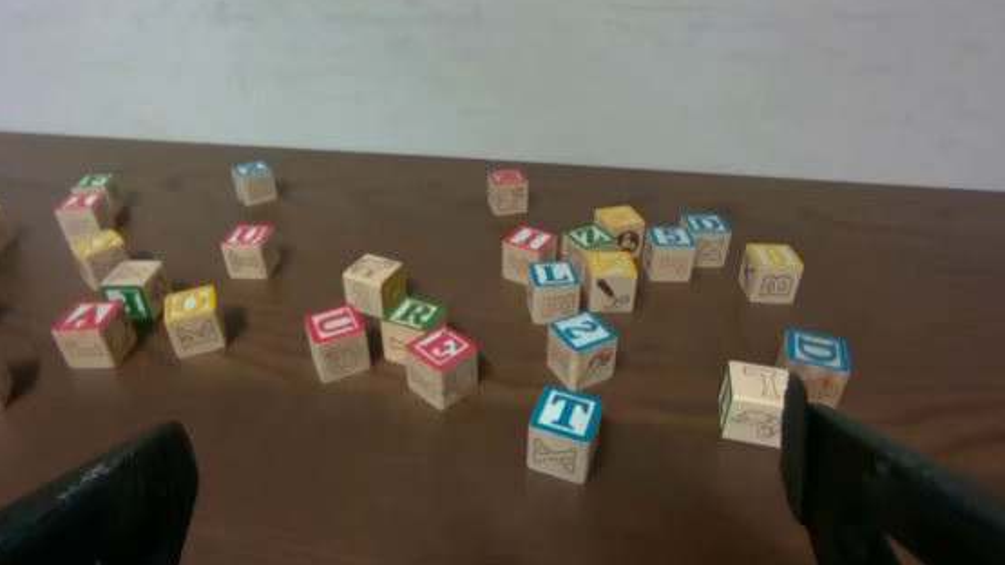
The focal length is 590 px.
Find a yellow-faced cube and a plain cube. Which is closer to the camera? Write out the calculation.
Yellow-faced cube: pixel (772, 267), depth ~ 39.5 cm
Plain cube: pixel (752, 390), depth ~ 29.6 cm
Depths: 29.6 < 39.5
Closer to the camera: plain cube
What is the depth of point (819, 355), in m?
0.316
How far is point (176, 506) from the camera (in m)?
0.087
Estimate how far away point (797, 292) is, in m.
0.419
